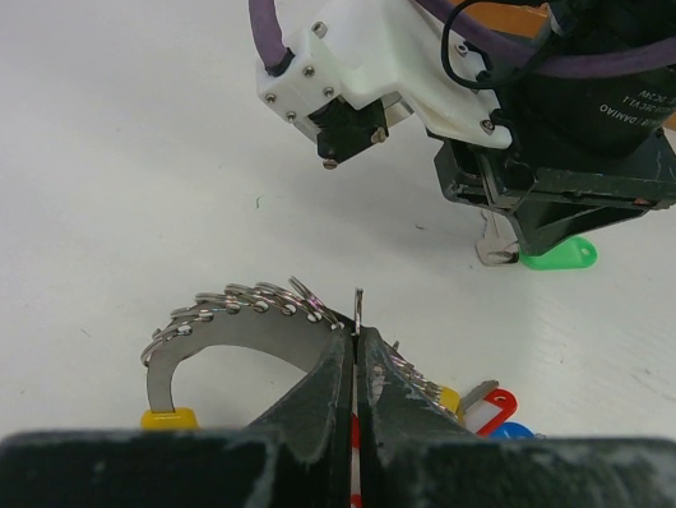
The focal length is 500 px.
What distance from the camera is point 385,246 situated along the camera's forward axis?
296mm

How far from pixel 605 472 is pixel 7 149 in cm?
40.1

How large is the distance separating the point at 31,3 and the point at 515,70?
451 millimetres

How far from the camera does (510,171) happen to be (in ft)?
0.550

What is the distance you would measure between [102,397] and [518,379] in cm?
20.6

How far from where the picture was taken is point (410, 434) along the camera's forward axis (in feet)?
0.239

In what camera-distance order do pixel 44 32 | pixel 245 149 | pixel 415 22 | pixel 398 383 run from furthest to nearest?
pixel 44 32 → pixel 245 149 → pixel 415 22 → pixel 398 383

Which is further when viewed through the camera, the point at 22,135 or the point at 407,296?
the point at 22,135

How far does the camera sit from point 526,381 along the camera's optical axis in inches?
9.71

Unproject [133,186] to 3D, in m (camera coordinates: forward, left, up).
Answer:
(0.323, 0.129, 0.042)

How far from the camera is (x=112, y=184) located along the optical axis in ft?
1.064

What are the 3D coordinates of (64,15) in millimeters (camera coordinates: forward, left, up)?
(436, 230, 200)

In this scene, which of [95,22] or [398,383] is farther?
[95,22]

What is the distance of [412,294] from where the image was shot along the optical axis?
0.908 ft

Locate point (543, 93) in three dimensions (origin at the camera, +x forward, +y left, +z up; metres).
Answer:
(0.172, -0.072, 0.056)

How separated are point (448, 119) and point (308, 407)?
0.112 meters

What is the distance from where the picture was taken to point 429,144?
0.346 m

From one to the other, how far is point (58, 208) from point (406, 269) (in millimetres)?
216

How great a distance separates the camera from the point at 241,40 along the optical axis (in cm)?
41.8

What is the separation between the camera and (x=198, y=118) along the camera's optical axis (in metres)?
0.361

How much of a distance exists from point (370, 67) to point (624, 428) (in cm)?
20.8

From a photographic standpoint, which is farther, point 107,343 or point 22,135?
point 22,135

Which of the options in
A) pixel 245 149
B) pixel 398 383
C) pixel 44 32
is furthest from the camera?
pixel 44 32
